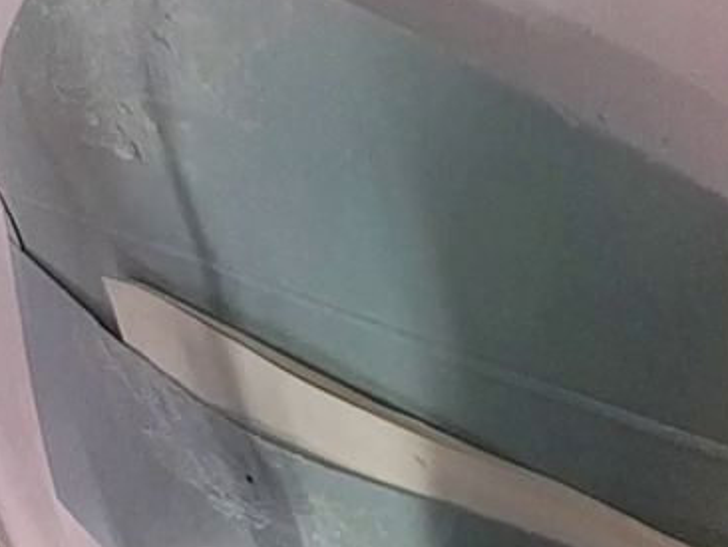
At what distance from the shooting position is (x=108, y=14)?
4.60 inches

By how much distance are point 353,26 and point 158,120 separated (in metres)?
0.049

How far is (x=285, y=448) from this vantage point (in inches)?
4.29

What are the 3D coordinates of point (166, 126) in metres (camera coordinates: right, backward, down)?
(-0.033, -0.110, -0.025)

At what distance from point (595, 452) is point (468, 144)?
3.5 centimetres

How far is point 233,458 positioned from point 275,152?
6.1cm

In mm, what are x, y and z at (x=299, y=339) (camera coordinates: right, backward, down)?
(-9, -98, 9)

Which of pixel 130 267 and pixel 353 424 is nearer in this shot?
pixel 353 424

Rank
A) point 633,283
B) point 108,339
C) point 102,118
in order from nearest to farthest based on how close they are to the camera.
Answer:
point 633,283 → point 102,118 → point 108,339

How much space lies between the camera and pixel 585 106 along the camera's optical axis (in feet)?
0.195

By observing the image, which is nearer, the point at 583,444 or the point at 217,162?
the point at 583,444

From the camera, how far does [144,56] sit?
0.363 ft

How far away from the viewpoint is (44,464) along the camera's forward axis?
9.38 inches

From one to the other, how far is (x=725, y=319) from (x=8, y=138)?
7.15 inches

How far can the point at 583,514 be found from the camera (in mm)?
70

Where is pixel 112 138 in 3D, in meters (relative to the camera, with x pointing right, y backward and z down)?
(-0.049, -0.125, -0.026)

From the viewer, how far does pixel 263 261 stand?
0.100 metres

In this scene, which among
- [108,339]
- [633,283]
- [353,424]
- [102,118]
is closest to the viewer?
[633,283]

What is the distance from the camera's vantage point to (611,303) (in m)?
0.062

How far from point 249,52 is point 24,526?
33.4cm

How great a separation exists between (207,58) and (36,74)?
0.250 feet

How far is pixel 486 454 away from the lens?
0.079 meters
